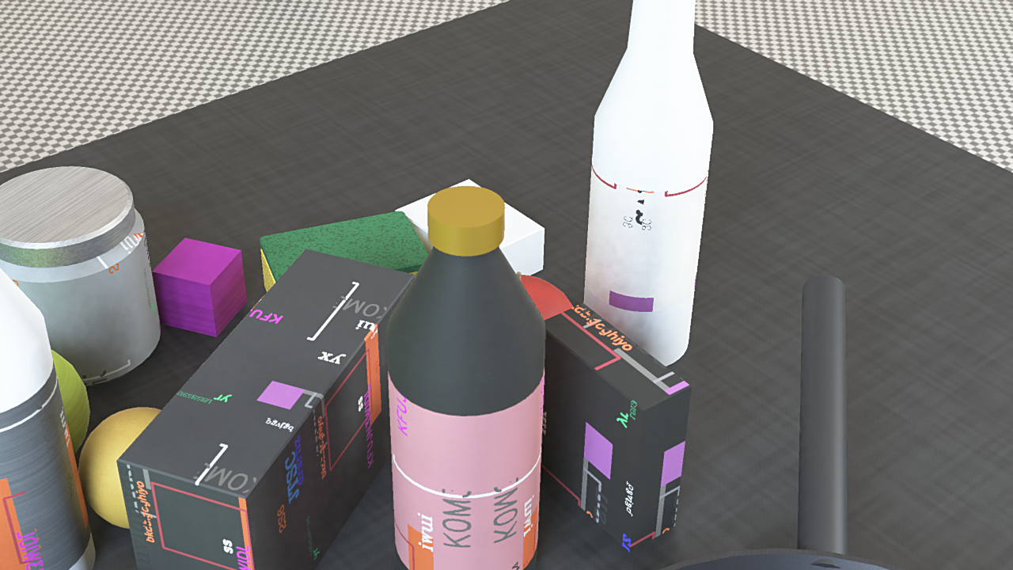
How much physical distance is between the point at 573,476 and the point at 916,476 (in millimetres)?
175

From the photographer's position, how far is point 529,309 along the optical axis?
1.849 ft

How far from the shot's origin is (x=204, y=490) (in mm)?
564

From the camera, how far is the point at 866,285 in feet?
2.746

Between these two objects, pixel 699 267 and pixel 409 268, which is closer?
pixel 409 268

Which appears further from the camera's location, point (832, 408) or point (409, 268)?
point (409, 268)

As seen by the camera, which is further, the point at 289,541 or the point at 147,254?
the point at 147,254

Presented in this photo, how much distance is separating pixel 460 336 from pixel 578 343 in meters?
0.110

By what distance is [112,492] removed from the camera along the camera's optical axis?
632mm

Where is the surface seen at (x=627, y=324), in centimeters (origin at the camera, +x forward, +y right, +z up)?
(75.1, 6.5, -2.1)

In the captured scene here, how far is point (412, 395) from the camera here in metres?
0.563

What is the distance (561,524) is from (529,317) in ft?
0.497

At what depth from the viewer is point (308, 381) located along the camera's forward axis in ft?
2.022

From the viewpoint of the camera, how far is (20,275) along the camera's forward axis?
70.1 centimetres

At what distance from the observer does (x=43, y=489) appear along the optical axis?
0.593 metres

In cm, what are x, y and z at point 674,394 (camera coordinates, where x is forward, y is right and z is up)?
(61.6, 7.4, -4.8)

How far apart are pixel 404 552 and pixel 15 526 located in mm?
166
